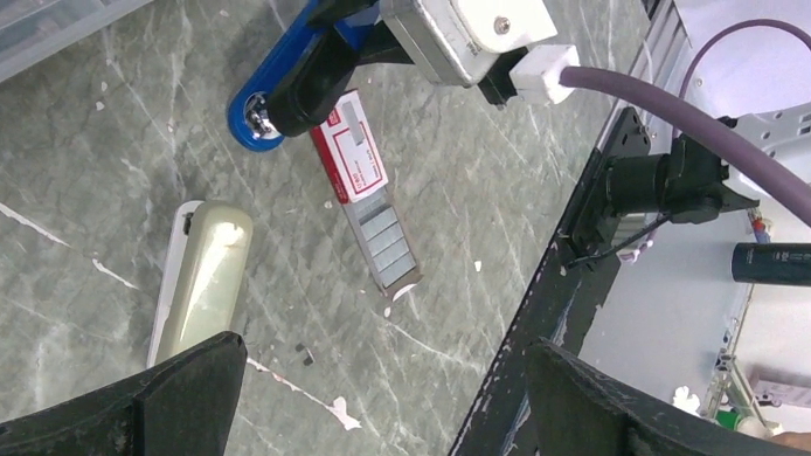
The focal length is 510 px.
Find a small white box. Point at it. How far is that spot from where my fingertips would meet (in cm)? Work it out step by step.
Where the fingertips would meet: at (382, 343), depth ~ 14.9 cm
Small white box: at (344, 135), depth ~ 33.4 cm
Ahead = object depth - fingertip depth = 33.4 - 14.9 = 18.5 cm
Right of the fingertips ~ -3.3 cm
Down from the fingertips ~ -11.6 cm
Total distance = sqrt(ahead**2 + right**2 + down**2) = sqrt(18.5**2 + (-3.3)**2 + (-11.6)**2) = 22.1 cm
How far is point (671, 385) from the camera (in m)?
0.73
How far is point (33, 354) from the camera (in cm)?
25.1
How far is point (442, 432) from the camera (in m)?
0.44
